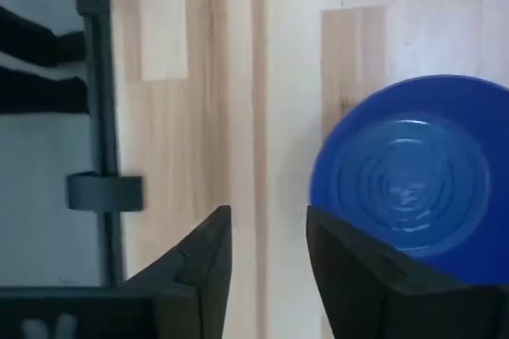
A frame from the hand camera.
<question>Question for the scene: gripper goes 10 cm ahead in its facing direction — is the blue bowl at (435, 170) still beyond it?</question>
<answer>No.</answer>
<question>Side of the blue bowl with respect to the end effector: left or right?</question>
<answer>Looks like right.</answer>
